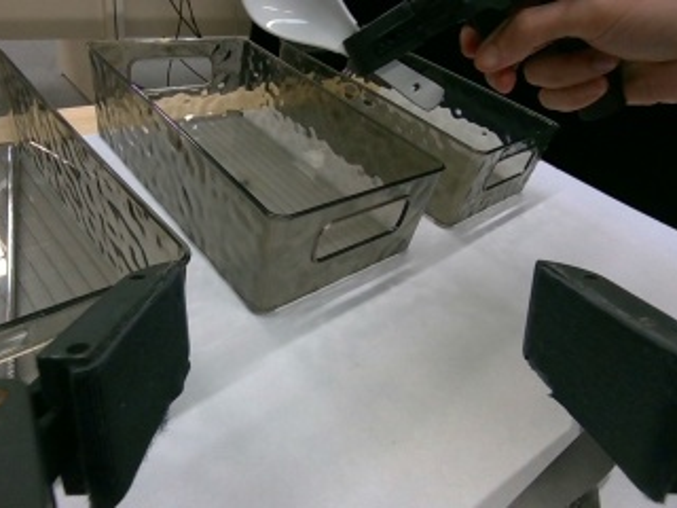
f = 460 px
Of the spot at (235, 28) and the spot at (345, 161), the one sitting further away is the spot at (235, 28).
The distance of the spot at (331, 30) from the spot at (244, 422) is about 8.7 inches.
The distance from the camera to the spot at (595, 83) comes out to 9.8 inches.
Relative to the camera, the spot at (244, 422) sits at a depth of 8.9 inches.
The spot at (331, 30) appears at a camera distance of 10.5 inches.
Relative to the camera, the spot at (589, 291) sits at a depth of 3.2 inches.
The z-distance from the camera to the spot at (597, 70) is 9.5 inches.
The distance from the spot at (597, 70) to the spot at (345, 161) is 8.1 inches.
